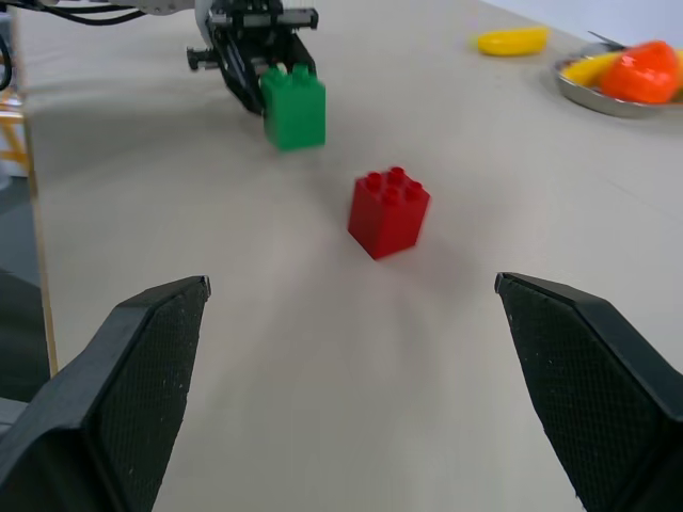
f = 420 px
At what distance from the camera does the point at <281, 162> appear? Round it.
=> 0.31 metres.
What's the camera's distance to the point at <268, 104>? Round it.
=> 0.29 metres.
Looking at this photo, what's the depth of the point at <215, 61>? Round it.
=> 0.31 metres.
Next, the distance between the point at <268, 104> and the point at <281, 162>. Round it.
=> 0.04 metres.
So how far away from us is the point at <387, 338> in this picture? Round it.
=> 0.20 metres.
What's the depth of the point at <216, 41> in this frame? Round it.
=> 0.29 metres.
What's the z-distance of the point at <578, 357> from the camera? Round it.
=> 0.07 metres.
